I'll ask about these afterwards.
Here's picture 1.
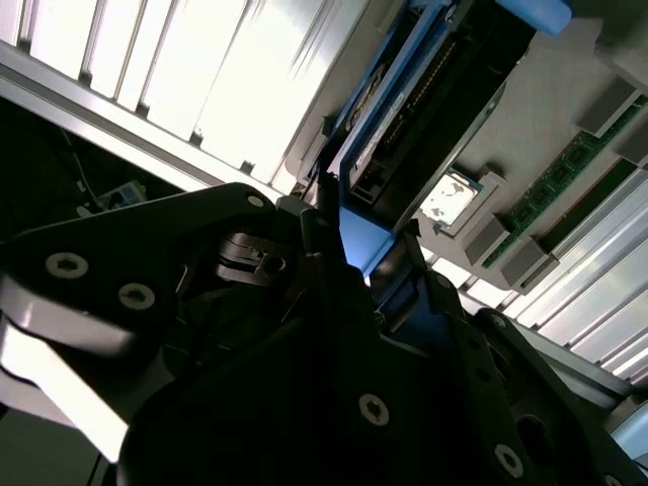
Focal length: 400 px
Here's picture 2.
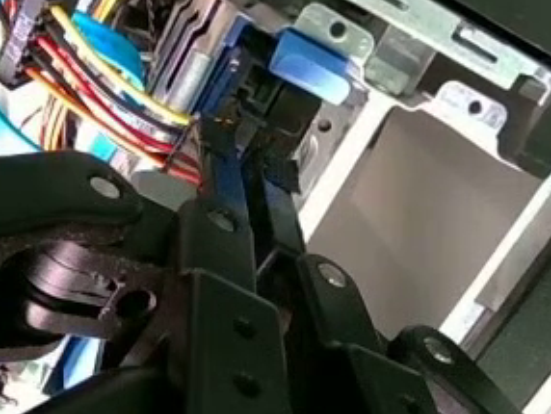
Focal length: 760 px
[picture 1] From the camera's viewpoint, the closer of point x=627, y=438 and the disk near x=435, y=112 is the disk near x=435, y=112.
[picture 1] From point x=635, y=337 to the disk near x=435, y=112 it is 0.344m.
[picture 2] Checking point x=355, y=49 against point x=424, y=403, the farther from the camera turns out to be point x=355, y=49.
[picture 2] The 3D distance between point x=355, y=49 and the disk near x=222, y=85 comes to 0.030m.
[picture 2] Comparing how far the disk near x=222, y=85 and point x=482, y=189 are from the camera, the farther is point x=482, y=189.
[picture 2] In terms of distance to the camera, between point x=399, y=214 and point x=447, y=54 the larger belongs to point x=399, y=214.
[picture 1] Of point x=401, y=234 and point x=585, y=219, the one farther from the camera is point x=585, y=219.
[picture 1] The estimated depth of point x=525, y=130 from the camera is 0.257m.
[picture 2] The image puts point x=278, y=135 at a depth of 0.172m.
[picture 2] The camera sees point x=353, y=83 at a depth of 0.167m.
